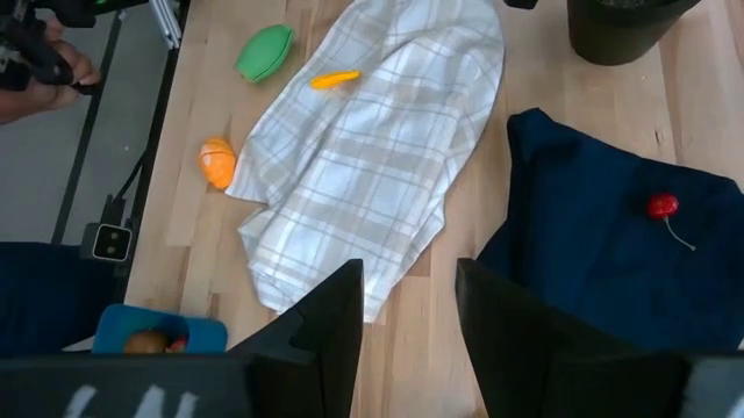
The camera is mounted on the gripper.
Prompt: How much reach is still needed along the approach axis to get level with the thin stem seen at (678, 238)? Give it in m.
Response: 0.194 m.

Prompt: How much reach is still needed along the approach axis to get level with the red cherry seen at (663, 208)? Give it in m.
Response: 0.201 m.

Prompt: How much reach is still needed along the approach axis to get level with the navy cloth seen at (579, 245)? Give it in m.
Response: 0.198 m.

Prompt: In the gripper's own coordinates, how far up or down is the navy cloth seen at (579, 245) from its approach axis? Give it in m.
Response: The gripper should go 0.089 m down.

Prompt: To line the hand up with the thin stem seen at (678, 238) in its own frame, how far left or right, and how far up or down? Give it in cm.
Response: The in-plane displacement from the gripper axis to the thin stem seen at (678, 238) amounts to 24.4 cm to the right and 8.0 cm down.

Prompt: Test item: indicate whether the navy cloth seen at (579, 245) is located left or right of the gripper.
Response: Hmm, right.

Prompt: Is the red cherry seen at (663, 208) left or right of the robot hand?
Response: right

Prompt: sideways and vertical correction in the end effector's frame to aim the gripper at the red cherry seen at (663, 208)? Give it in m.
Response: Move the gripper 0.229 m to the right and 0.055 m down.

